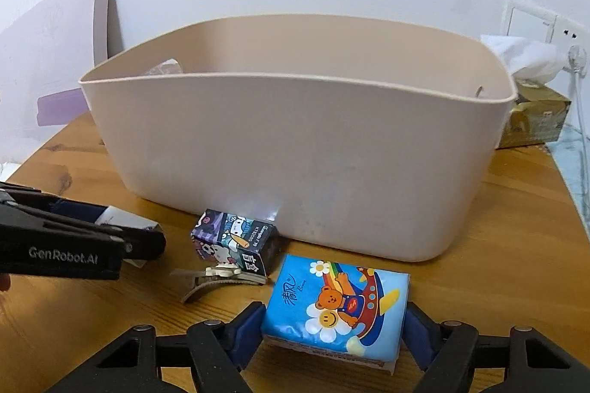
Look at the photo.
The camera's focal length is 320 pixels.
I'd like the distance from the camera to the beige basket.
=> 0.131 m.
Could you tell me whether the blue cartoon tissue pack @ [332, 309] would fit into a gap 0.031 m wide?
=> No.
distance the blue cartoon tissue pack @ [332, 309] and the beige basket @ [356, 135]
=> 0.073 m.
From where this photo was taken, how far away is the blue cartoon tissue pack @ [332, 309]?
=> 0.129 m.
